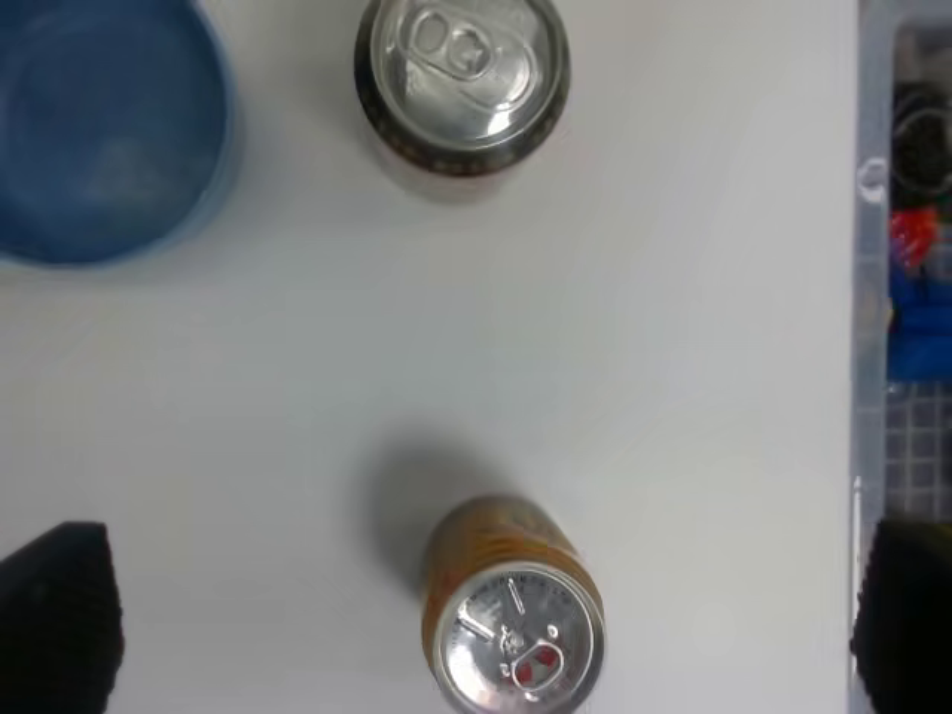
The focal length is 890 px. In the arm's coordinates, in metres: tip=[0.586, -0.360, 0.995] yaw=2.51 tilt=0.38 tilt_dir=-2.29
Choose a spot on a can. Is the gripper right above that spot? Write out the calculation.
Can: pixel (513, 613)
Going straight down, the gripper lands at: (461, 427)
Error right in the picture ≈ 0.016 m
Error up in the picture ≈ -0.056 m
Picture right, in the arm's axes = (cos(yaw), sin(yaw)) = (cos(2.51), sin(2.51)) = (-0.807, 0.590)
Picture up, in the arm's axes = (-sin(yaw), cos(yaw)) = (-0.590, -0.807)
Move = error right * picture right + error up * picture up = 0.016 * (-0.807, 0.590) + (-0.056) * (-0.590, -0.807) = (0.020, 0.055) m
Target = tip + move = (0.586, -0.360) + (0.020, 0.055) = (0.606, -0.305) m
Length of the move = sqrt(0.020^2 + 0.055^2) = 0.059 m
Lined up (within 0.02 m)? 0.059 >= 0.02, so no
